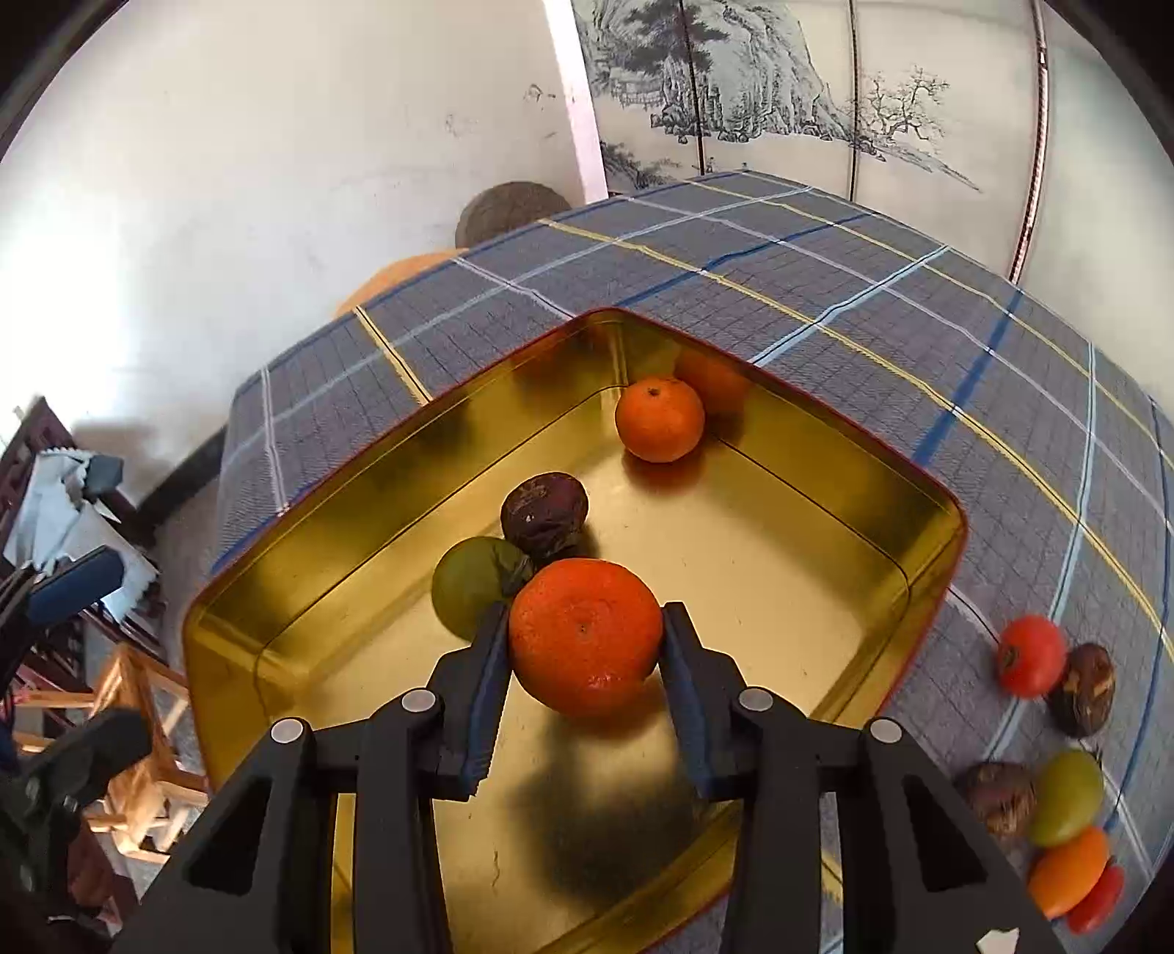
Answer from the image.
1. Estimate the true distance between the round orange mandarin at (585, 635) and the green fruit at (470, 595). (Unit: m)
Roughly 0.051 meters in a straight line.
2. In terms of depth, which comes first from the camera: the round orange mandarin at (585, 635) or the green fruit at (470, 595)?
Closer: the round orange mandarin
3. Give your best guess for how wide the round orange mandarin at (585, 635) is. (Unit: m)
0.039 meters
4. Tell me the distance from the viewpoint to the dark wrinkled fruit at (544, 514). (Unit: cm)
It's roughly 15.5 centimeters from the lens.
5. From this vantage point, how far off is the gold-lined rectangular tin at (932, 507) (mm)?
Somewhere near 112 millimeters.
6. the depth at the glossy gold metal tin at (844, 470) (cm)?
It's 14.2 centimeters away.
